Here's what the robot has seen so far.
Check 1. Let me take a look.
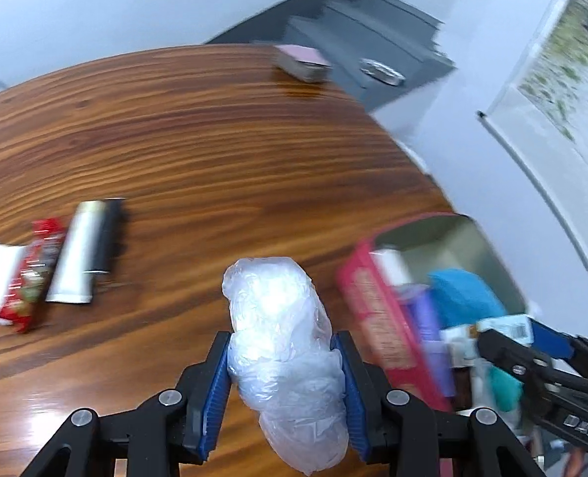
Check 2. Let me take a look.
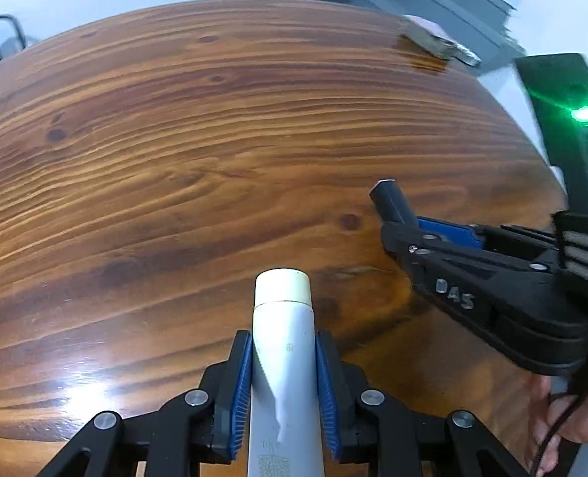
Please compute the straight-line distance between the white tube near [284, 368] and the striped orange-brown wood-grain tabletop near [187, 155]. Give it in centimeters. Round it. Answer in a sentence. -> My estimate is 18 centimetres.
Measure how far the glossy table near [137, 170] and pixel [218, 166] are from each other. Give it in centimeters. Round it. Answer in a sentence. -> That's roughly 6 centimetres.
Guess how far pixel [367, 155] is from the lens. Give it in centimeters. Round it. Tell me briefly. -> Somewhere near 26 centimetres.
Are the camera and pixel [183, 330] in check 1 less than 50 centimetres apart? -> Yes.
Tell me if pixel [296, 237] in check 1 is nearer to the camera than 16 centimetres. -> No.
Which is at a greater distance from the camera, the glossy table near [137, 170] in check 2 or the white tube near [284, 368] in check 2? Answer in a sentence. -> The glossy table is more distant.
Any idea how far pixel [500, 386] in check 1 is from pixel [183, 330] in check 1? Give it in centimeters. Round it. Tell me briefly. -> Just about 29 centimetres.
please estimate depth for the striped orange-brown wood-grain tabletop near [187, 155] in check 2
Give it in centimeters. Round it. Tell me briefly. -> Looks like 22 centimetres.
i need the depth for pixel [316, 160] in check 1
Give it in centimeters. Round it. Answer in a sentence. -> It's roughly 39 centimetres from the lens.
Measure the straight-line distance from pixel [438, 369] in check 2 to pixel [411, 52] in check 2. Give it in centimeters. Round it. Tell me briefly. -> 49 centimetres
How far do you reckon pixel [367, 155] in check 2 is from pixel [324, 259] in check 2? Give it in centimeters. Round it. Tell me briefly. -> ~11 centimetres
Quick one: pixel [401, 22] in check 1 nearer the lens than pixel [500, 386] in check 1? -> No.
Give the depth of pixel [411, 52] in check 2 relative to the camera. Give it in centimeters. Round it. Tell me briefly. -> 43 centimetres or so.
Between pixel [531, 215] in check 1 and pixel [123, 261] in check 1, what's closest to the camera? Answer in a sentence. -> The nearer one is pixel [123, 261] in check 1.
